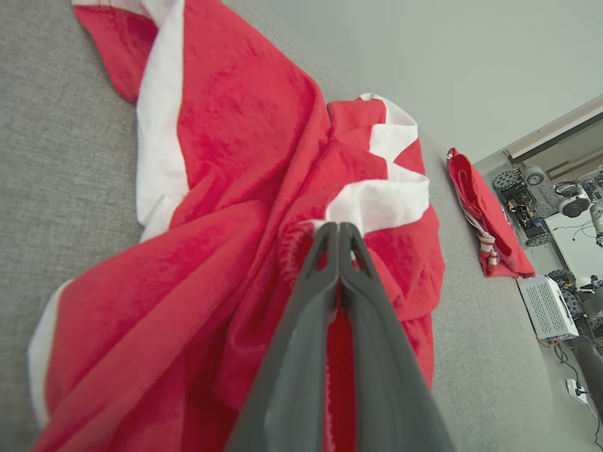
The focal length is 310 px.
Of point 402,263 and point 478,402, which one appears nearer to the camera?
point 402,263

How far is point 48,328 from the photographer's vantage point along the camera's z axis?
0.10 m

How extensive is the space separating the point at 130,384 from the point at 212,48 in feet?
0.45

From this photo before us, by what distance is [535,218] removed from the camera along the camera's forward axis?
230.0 cm

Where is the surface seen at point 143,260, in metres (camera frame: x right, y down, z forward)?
(-0.049, 0.011, 0.099)

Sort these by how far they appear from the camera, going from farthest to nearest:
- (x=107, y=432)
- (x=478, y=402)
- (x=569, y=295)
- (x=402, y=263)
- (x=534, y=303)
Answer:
(x=569, y=295) → (x=534, y=303) → (x=478, y=402) → (x=402, y=263) → (x=107, y=432)

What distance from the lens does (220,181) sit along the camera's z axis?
0.14 meters

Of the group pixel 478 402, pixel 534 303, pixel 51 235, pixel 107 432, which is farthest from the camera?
pixel 534 303

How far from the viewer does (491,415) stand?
268mm

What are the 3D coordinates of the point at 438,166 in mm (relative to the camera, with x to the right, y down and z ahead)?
(202, -89, 431)

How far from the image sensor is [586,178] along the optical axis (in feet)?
7.07

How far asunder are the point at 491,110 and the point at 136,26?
0.96 m

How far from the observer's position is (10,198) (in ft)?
0.34

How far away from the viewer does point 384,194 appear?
0.453 ft

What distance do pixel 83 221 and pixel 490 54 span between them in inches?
34.14

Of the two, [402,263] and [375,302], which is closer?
[375,302]

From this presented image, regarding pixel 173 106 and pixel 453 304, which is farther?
pixel 453 304

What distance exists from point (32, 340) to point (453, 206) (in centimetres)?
41.6

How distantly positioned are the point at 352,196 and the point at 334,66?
0.869ft

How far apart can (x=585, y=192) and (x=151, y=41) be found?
9.641 feet

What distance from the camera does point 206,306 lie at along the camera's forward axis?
0.323 feet

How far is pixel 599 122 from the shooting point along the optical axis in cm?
297.1

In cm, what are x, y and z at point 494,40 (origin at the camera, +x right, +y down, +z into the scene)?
(44.1, -42.6, 63.8)
